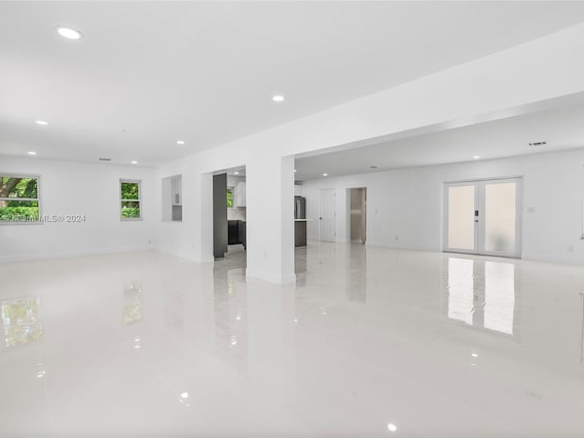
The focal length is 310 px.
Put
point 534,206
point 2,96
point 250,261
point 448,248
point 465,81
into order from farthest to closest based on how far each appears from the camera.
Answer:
point 448,248
point 534,206
point 250,261
point 2,96
point 465,81

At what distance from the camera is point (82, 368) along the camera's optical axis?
7.58 feet

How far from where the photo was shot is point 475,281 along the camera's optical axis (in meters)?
5.31

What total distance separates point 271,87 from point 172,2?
5.12ft

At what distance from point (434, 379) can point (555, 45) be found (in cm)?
271

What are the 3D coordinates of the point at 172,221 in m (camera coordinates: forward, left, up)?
(8.61, 3.37, -0.07)

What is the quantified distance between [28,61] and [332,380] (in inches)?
148

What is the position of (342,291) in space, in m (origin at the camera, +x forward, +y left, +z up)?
(4.65, -0.75, -1.08)

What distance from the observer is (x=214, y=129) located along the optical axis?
514 centimetres

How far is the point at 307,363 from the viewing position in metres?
2.42

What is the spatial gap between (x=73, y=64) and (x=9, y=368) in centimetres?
264

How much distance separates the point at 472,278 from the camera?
555 cm

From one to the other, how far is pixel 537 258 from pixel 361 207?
6.03m

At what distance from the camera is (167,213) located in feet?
30.3

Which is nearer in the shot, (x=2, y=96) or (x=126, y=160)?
(x=2, y=96)

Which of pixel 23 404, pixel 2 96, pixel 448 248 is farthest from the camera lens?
pixel 448 248

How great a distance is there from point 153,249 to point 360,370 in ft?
28.2

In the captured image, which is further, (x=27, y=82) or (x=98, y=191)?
(x=98, y=191)

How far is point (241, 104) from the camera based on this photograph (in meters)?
3.99

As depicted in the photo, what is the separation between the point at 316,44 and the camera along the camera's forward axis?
262 cm

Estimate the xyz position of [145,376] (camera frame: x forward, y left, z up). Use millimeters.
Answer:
(2197, 1054, -1133)

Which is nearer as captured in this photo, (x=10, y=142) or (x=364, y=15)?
(x=364, y=15)

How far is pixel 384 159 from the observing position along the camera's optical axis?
8077mm
